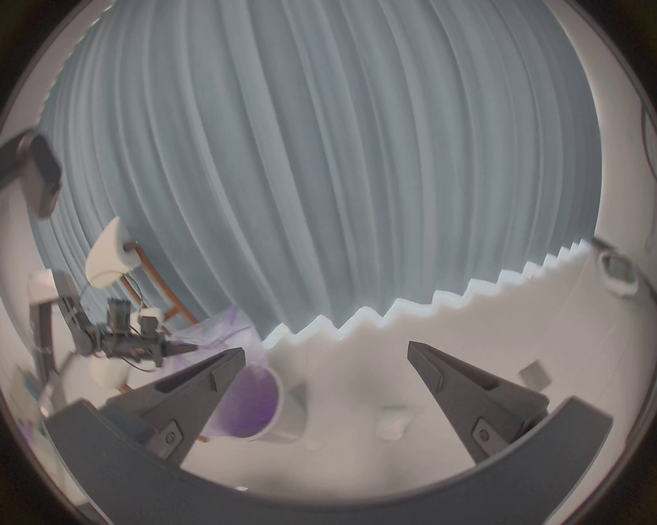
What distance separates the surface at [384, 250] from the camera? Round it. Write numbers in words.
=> sixty-two centimetres
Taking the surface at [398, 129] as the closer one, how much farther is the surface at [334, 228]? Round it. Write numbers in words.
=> twenty centimetres
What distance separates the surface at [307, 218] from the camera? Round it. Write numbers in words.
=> fifty-two centimetres
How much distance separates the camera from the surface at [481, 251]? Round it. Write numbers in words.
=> sixty-one centimetres
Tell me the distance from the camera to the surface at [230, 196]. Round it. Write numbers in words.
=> forty-eight centimetres
